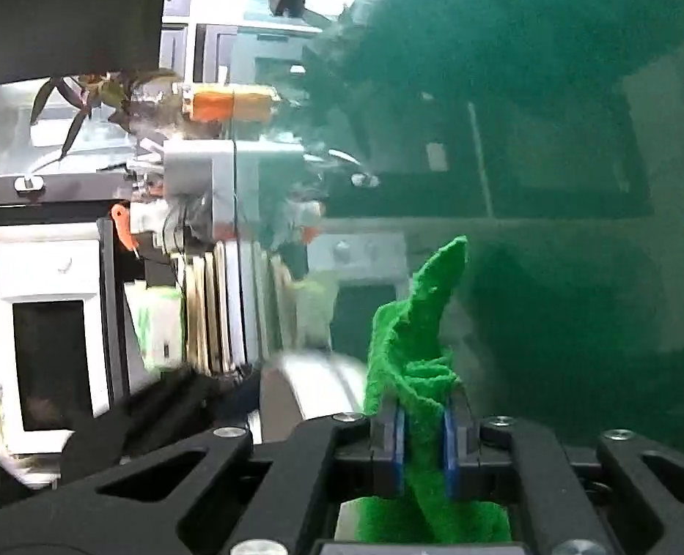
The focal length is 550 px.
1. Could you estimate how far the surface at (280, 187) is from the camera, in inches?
I'd say 17.4 in.
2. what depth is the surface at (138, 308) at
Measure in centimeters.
Maybe 70.5 cm.
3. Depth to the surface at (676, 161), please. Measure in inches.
About 4.0 in from the camera.
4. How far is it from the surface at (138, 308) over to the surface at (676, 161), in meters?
It's about 0.702 m.
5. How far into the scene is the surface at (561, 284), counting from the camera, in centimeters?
14.1 cm from the camera.
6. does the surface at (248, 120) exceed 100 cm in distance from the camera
No.
